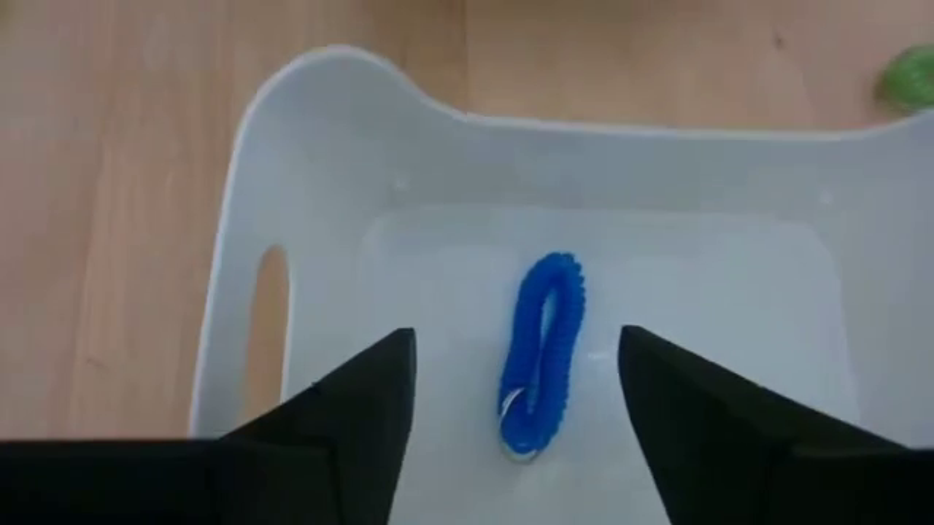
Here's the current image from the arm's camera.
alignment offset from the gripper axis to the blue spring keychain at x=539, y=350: 14 mm right, 30 mm down
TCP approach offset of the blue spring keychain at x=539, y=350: 49 mm
